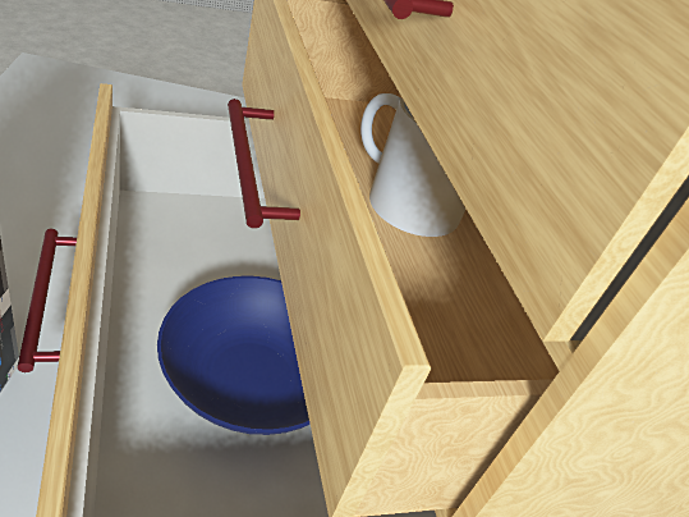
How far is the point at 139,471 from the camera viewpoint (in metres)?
0.457

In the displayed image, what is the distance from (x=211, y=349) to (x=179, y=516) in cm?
15.1

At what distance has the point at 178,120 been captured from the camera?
2.134 feet

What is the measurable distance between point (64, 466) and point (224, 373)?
0.222m

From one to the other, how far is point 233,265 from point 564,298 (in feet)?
1.504

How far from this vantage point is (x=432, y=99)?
1.123 feet

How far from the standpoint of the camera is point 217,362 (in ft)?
1.783

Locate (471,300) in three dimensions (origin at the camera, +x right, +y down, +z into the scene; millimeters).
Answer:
(96, 32, 475)

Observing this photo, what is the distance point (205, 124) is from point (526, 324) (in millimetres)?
396

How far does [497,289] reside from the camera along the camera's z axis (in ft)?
1.614

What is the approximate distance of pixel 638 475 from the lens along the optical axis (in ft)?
1.039

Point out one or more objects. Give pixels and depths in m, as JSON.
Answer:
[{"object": "bowl", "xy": [234, 356], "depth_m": 0.553}]

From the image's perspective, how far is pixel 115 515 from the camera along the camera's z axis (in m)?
0.430

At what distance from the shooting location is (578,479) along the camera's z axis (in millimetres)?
304

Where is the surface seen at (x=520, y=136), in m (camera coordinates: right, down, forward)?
(0.074, -0.052, 0.263)

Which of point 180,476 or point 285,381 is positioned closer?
point 180,476
